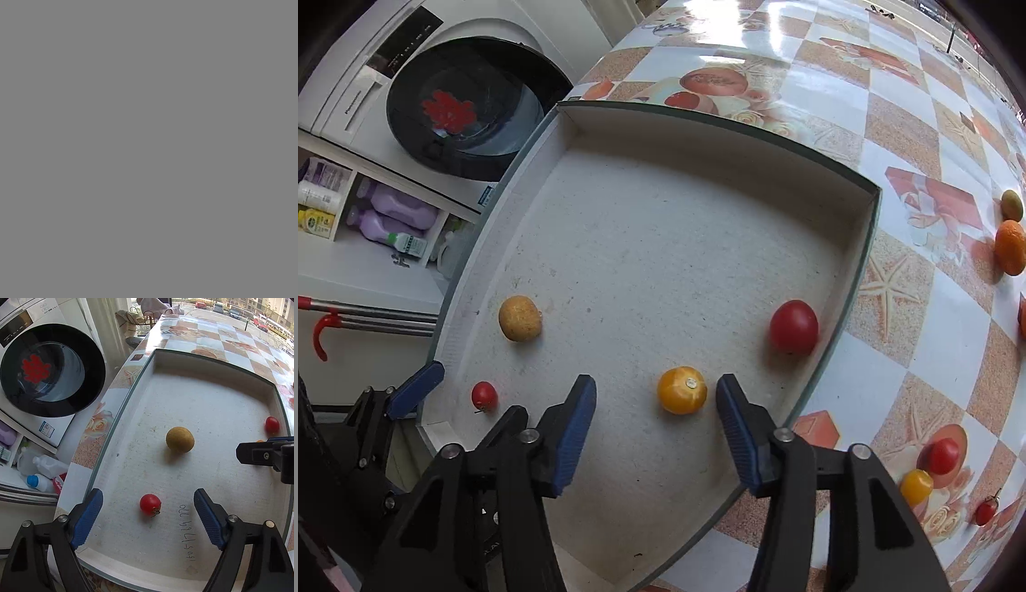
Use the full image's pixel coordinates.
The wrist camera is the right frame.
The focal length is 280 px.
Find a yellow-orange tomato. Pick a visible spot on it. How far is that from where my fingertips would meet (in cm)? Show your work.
Where the fingertips would meet: at (657, 388), depth ≈ 12.9 cm
Yellow-orange tomato: at (681, 389), depth ≈ 11.9 cm
Ahead = object depth − fingertip depth = 11.9 − 12.9 = -1.0 cm
Right of the fingertips ≈ 1.1 cm
Down from the fingertips ≈ -0.2 cm
Straight-line distance = √(ahead² + right² + down²) = √((-1.0)² + 1.1² + (-0.2)²) = 1.5 cm
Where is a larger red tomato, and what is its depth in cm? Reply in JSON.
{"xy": [793, 327], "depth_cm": 10.7}
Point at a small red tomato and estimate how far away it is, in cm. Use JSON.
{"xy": [483, 395], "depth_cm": 15.6}
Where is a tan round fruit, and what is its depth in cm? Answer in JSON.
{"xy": [520, 318], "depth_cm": 14.0}
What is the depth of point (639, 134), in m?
0.156
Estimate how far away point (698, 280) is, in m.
0.138
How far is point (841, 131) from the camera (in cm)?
12.3
